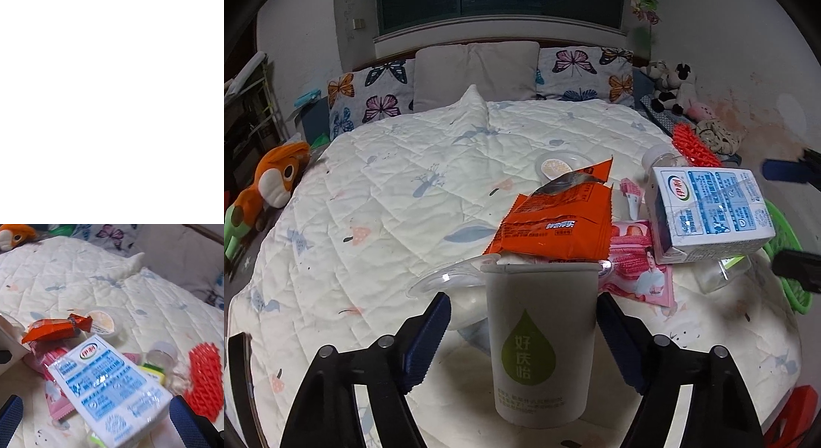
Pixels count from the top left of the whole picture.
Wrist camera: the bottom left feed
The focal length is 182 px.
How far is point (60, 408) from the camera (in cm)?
20.0
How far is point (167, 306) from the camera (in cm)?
39.6
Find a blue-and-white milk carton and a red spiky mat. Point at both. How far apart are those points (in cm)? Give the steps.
Blue-and-white milk carton: at (109, 388), depth ≈ 14.4 cm
Red spiky mat: at (207, 376), depth ≈ 18.9 cm
Gap across the image ≈ 12.4 cm
Depth gap = 18.9 - 14.4 = 4.5 cm
Distance = √(gap across the image² + depth gap²) = √(12.4² + 4.5²) = 13.2 cm
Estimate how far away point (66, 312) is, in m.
0.333
